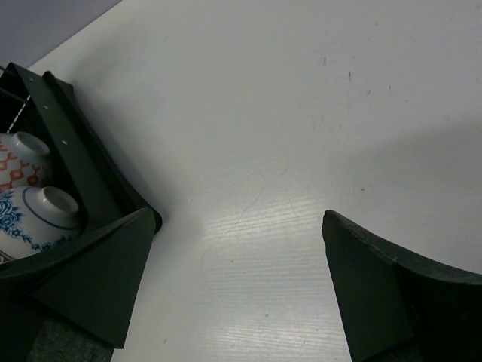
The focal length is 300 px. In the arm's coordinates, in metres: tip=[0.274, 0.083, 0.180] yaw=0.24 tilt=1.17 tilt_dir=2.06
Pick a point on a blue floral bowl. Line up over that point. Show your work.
Blue floral bowl: at (39, 218)
Going straight down, the gripper lands at: (330, 232)
Gap right in the picture: about -0.293 m
Gap up in the picture: about 0.016 m
Picture right, in the arm's axes = (cos(yaw), sin(yaw)) = (cos(0.24), sin(0.24)) = (0.971, 0.238)
Picture up, in the arm's axes = (-sin(yaw), cos(yaw)) = (-0.238, 0.971)
Move = gap right * picture right + gap up * picture up = -0.293 * (0.971, 0.238) + 0.016 * (-0.238, 0.971) = (-0.288, -0.054) m
Goal = tip + move = (0.274, 0.083) + (-0.288, -0.054) = (-0.014, 0.029) m
Length of the move = sqrt((-0.288)^2 + (-0.054)^2) = 0.293 m
Lined up before the move (within 0.02 m)? 0.293 >= 0.02, so no
